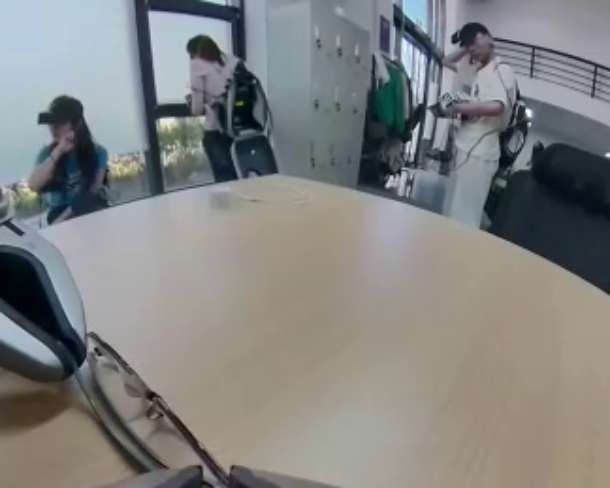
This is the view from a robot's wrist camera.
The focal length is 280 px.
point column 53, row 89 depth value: 138 cm
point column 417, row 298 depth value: 30 cm
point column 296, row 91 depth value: 223 cm
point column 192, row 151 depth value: 234 cm
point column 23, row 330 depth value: 10 cm
